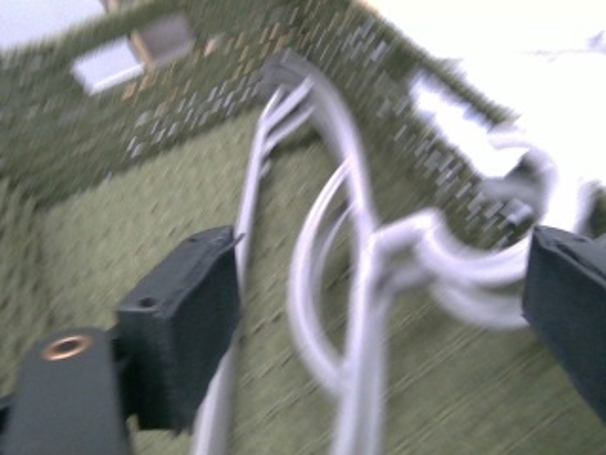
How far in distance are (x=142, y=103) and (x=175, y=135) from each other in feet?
0.114

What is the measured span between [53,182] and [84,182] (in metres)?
0.020

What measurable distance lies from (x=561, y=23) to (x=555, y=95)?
100mm

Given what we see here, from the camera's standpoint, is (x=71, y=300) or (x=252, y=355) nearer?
(x=252, y=355)

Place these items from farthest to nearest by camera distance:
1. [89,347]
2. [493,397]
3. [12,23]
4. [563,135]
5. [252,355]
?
[12,23] > [563,135] > [252,355] > [493,397] > [89,347]

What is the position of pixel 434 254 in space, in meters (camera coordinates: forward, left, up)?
(0.151, -0.050, -0.010)

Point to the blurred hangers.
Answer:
[355,285]

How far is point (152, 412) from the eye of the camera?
0.231 feet

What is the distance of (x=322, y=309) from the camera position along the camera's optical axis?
253 mm

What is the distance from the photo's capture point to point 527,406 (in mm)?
201

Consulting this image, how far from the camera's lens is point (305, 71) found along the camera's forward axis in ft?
0.966

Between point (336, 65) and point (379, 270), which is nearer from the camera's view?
point (379, 270)

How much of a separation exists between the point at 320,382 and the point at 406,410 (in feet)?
0.158

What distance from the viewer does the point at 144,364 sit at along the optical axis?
69mm

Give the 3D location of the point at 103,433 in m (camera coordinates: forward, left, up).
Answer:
(0.051, 0.024, -0.024)

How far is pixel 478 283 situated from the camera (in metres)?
0.141

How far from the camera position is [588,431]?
0.189 m

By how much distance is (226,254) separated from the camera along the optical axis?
0.091 m
